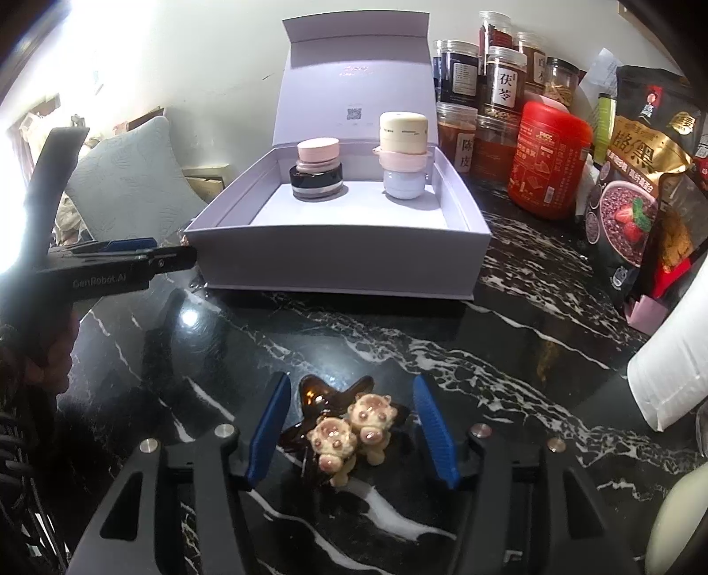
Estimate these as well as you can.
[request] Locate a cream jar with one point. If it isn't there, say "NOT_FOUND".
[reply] (404,128)
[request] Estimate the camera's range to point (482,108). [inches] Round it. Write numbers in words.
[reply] eleven inches
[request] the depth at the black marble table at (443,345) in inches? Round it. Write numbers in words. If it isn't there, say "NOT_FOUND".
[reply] seven inches
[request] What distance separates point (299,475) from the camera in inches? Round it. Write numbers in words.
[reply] five inches
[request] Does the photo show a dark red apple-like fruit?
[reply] no
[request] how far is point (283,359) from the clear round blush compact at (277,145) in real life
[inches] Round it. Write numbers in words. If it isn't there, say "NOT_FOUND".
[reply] NOT_FOUND
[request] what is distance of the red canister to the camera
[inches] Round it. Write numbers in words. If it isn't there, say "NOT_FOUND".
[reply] nine inches
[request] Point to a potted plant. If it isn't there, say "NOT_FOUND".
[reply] NOT_FOUND
